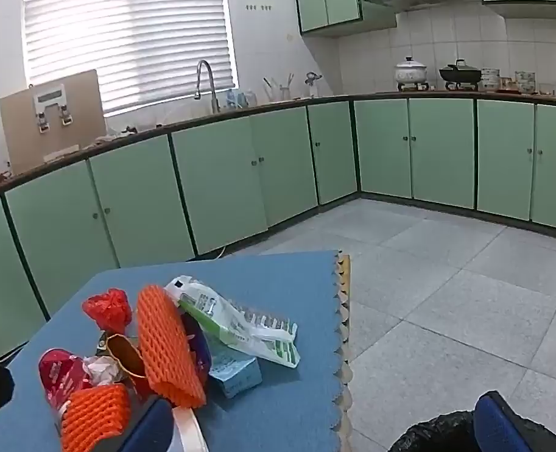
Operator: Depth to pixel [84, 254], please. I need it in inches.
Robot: 64 in
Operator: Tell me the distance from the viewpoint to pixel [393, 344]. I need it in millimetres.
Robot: 1155 mm
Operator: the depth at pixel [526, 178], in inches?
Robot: 69 in
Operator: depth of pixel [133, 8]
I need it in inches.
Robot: 79 in
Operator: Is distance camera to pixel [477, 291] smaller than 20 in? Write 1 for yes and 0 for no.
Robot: 0
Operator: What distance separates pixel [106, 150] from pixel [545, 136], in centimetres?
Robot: 220 cm
